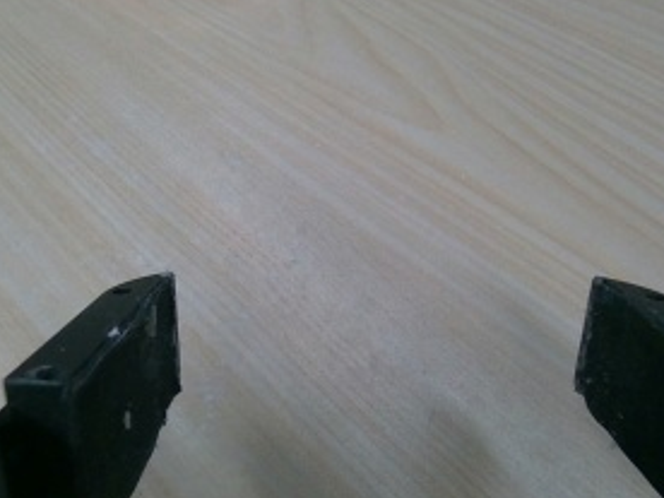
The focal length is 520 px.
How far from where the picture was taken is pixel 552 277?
0.494 ft

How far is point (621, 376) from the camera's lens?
0.086 metres

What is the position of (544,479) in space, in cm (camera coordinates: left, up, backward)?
(-5.0, -5.5, -12.3)

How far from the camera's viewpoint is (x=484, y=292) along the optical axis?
0.480 feet

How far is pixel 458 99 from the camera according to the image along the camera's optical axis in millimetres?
183

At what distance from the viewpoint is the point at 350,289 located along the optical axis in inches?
5.64

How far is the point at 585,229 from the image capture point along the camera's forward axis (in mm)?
160

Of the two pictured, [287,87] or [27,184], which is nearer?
[27,184]

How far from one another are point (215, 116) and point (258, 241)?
0.050 meters

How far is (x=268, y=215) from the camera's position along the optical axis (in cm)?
15.3

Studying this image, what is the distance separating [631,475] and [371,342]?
0.070m

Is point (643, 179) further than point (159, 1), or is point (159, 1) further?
point (159, 1)

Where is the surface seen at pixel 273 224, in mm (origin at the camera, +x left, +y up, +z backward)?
(17, 7, -152)

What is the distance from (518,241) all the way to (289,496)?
95 millimetres

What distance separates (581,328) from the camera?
0.470ft

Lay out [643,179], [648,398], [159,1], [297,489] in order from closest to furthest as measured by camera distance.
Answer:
[648,398]
[297,489]
[643,179]
[159,1]

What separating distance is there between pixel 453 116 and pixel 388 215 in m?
0.048

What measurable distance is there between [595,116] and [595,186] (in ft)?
0.103

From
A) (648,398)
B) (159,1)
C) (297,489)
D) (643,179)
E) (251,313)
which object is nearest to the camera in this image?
(648,398)

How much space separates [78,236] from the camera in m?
0.145

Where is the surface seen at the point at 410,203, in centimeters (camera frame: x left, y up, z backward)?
(-2.4, 1.4, -15.9)

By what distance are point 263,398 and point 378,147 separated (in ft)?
0.286

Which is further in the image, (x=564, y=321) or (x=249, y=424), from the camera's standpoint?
(x=564, y=321)
